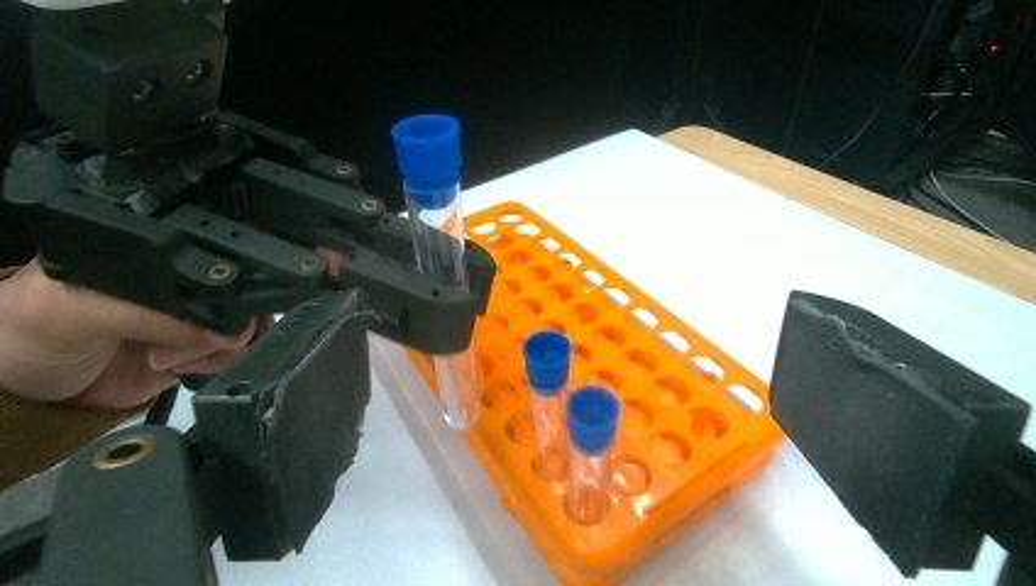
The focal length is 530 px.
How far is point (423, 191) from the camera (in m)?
0.133
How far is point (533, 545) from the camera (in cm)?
24.5
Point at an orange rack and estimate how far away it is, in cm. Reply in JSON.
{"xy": [700, 438], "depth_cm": 22.7}
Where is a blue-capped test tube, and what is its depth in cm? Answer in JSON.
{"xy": [592, 408], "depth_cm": 16.0}
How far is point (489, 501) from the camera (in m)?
0.264
